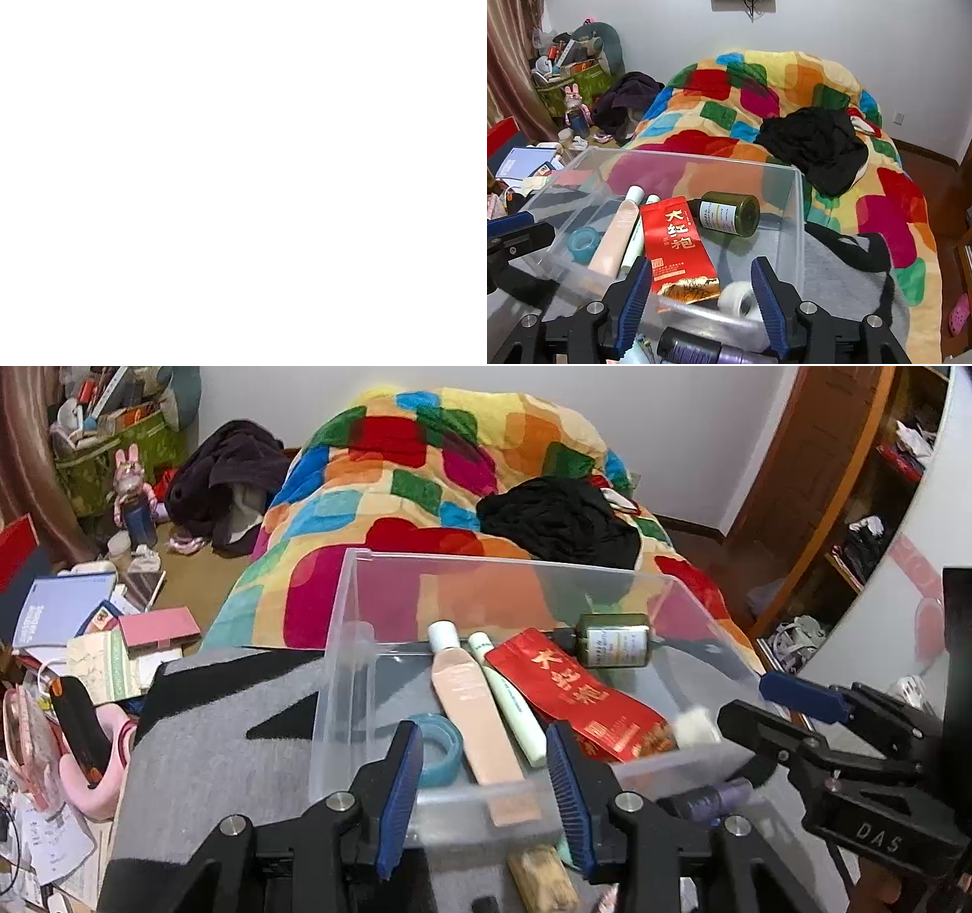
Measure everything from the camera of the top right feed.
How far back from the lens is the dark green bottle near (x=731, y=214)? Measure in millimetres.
210 mm

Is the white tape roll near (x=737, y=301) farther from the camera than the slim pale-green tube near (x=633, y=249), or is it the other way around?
The slim pale-green tube

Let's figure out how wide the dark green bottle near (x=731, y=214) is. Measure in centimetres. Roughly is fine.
4 cm

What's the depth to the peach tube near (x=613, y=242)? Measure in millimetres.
233 mm

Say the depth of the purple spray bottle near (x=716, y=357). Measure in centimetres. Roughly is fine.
14 cm

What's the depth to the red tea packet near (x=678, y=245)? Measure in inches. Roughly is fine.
9 in

